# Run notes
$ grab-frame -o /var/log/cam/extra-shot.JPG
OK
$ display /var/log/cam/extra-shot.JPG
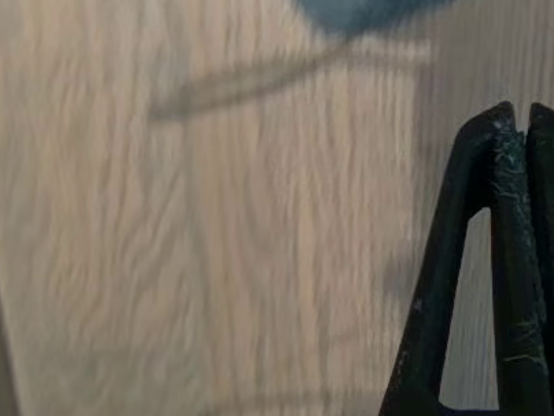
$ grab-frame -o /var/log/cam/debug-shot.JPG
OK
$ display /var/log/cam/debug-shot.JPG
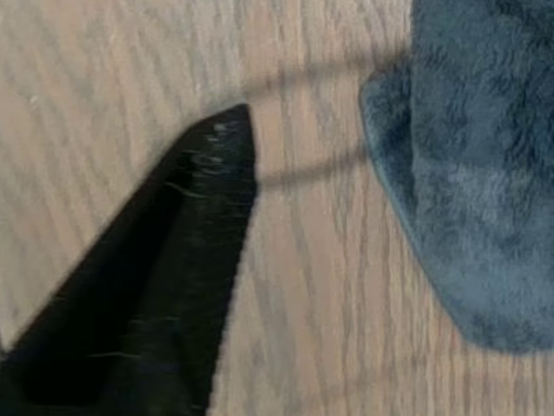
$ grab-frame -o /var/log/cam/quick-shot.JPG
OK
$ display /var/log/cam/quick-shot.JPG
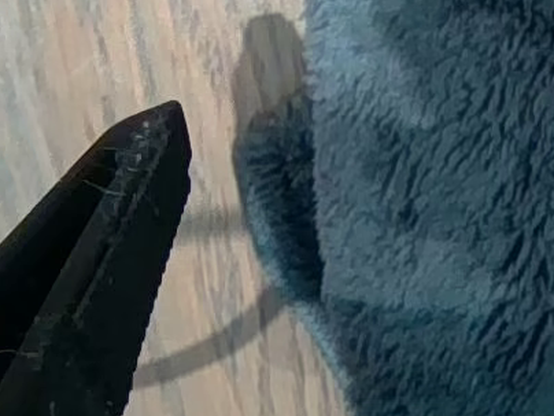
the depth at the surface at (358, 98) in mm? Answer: 129 mm
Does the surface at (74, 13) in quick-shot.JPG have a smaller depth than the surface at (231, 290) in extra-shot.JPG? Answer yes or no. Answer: yes
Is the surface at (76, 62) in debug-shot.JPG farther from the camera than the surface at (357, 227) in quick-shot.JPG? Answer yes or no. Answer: yes
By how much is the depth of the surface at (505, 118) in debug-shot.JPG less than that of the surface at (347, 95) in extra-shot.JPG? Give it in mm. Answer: 246 mm
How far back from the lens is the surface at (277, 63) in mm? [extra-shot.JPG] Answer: 486 mm
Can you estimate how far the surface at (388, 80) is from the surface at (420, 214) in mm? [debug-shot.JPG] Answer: 44 mm
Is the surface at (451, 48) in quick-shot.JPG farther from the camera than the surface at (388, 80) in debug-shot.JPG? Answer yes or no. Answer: no
